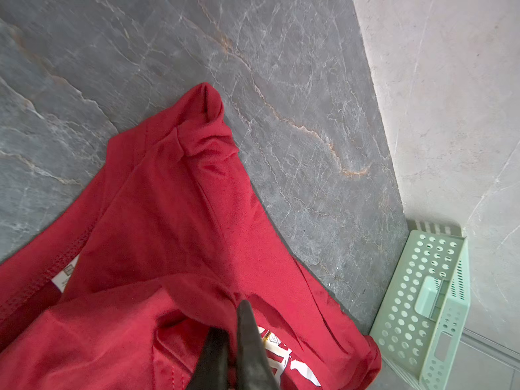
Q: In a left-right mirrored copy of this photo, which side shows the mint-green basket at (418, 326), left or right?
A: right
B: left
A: B: left
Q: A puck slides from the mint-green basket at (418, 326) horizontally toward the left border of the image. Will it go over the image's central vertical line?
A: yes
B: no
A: A: yes
